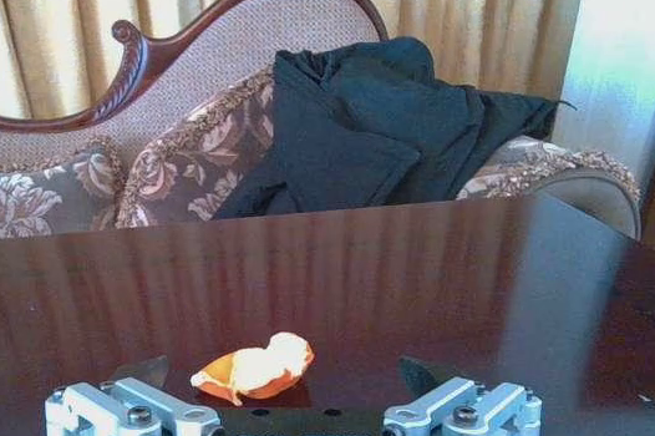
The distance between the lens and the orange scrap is 22.3 centimetres.
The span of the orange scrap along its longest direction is 5.4 centimetres.
